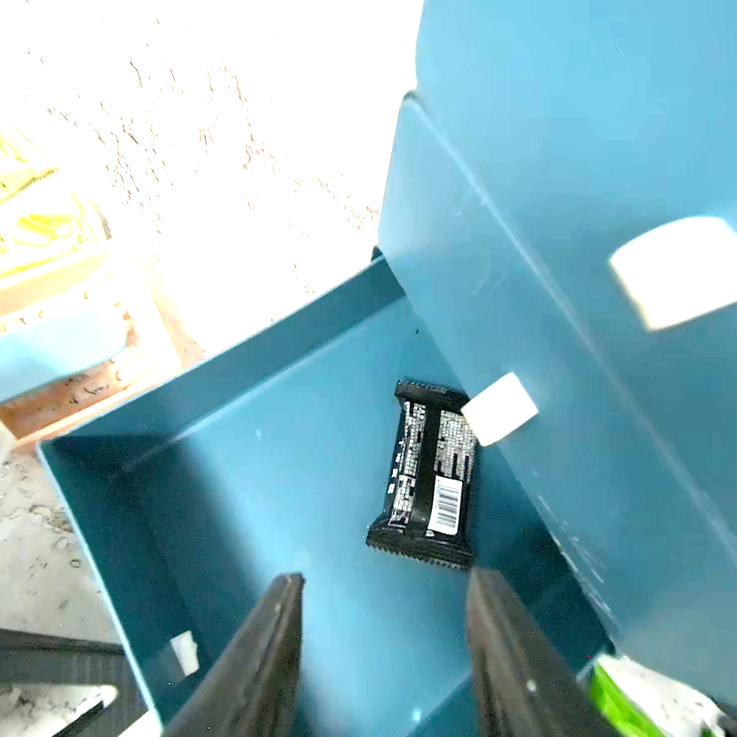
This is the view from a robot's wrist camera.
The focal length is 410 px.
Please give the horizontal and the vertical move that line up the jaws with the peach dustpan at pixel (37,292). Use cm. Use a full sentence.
Aiming the tool tip at the peach dustpan at pixel (37,292) without moving forward requires 19.2cm left and 2.0cm up.
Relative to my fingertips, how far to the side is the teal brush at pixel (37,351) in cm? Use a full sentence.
The lateral shift required before the jaws line up with the teal brush at pixel (37,351) is 17.4cm left.
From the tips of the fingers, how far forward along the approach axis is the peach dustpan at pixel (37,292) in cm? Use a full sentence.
Ignoring sideways offset, the peach dustpan at pixel (37,292) is ahead of the fingertips along the tool axis by 15.9cm.
